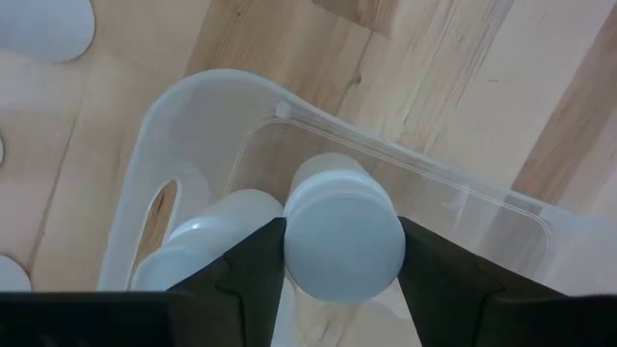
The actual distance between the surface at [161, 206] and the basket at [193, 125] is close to 4.7 cm.
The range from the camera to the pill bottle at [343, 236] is 9.1 cm.
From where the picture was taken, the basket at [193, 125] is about 15.7 cm away.
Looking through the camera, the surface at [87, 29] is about 14.7 cm away.
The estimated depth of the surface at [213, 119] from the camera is 15.6 cm.
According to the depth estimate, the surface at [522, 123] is 15.6 cm from the camera.
